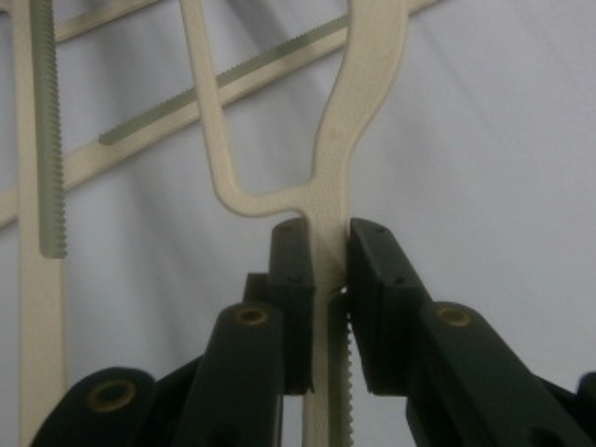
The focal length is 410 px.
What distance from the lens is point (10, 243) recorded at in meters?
0.149

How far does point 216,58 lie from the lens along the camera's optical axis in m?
0.181

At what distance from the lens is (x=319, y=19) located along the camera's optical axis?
0.197 m

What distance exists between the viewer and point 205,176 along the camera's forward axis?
0.171m

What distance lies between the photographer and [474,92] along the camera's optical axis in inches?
8.36

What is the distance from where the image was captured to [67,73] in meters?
0.164

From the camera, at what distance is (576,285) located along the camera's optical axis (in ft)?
0.679

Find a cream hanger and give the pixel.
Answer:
(352,120)

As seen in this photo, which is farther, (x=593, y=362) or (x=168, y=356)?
(x=593, y=362)

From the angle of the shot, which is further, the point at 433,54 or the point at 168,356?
the point at 433,54

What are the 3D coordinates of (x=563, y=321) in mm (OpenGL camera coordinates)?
(131, -48, -202)

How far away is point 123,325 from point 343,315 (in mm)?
104

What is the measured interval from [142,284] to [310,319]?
0.107 metres

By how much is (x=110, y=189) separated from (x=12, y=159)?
0.038 meters

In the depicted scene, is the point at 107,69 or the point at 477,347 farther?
the point at 107,69

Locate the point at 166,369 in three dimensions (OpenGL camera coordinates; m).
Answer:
(-0.051, -0.056, -0.155)

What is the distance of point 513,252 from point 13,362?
22.0 centimetres

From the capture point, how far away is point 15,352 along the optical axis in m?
0.144
